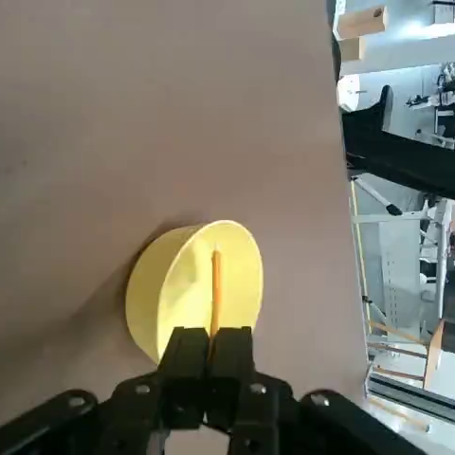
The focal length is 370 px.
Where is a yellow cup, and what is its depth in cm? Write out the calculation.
Position in the image: (177, 284)
Edge pixels: (124, 311), (262, 262)
Apparent size = √((262 - 124)² + (311 - 262)²) = 146 px
True size ≈ 11.4 cm
Depth = focal length · true size / apparent size = 370 · 11.4 / 146 = 28.9 cm
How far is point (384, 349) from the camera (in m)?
3.040
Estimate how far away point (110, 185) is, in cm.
23.0
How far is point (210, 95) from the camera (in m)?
0.298
